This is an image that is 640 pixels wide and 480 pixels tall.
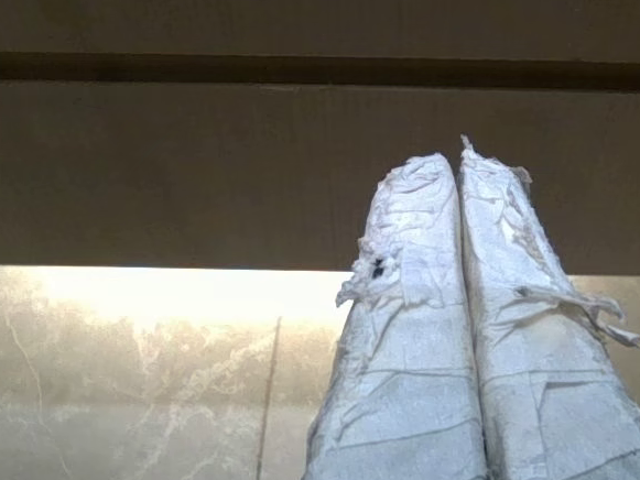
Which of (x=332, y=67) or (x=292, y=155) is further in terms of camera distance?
(x=292, y=155)

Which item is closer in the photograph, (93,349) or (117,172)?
(117,172)

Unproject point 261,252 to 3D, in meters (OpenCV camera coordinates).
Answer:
(-0.063, 0.014, 0.807)

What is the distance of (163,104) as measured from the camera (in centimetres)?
63.7

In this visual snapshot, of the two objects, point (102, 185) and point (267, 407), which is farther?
point (267, 407)

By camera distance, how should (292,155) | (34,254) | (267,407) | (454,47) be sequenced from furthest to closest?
(267,407) → (34,254) → (292,155) → (454,47)

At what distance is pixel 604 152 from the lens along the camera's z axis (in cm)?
64.2

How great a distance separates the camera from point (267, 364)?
3.295ft

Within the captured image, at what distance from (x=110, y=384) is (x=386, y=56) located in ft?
2.129

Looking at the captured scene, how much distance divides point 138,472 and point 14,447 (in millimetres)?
171

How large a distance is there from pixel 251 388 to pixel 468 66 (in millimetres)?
576

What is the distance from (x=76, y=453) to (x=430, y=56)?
69.7cm

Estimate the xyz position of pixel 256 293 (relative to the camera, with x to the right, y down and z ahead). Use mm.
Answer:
(-92, 79, 1077)

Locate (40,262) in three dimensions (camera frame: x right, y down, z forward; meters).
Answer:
(-0.319, 0.025, 0.849)

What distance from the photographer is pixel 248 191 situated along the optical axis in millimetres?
725

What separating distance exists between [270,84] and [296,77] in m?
0.024

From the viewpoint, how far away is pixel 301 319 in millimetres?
1045

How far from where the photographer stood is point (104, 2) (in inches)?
21.86

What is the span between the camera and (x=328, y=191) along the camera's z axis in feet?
2.351

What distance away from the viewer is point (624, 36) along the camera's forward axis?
0.537 m

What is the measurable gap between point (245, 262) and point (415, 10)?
386 mm

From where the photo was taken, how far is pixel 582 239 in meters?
0.747

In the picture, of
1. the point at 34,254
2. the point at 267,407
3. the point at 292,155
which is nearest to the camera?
the point at 292,155
